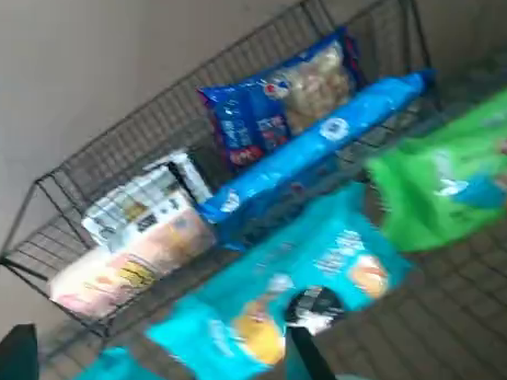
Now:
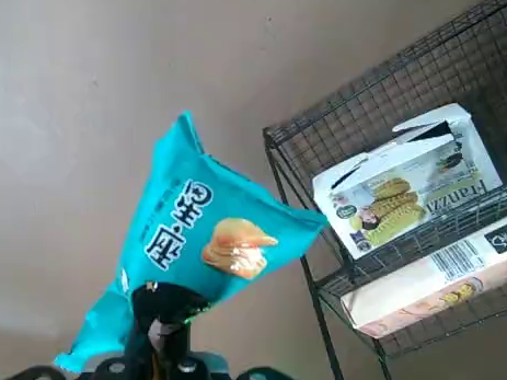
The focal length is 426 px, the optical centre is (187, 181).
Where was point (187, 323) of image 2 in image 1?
on the gripper
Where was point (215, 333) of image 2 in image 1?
hidden
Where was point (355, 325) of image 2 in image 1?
[53, 299]
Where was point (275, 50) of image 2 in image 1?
[54, 110]
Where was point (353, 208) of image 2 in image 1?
[111, 228]
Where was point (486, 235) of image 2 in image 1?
[137, 223]
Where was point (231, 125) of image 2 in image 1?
[25, 168]
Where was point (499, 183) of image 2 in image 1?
hidden
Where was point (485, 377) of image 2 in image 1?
out of view
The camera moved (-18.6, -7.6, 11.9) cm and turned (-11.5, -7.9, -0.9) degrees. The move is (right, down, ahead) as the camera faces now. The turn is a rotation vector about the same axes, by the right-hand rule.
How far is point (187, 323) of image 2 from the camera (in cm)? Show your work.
Same point in image 1: it moves with the camera, so can't triangulate
Depth by eye ≈ 14.0 cm
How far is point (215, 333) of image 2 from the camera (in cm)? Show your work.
Same point in image 1: hidden, so can't triangulate
Depth by eye ≈ 57.6 cm
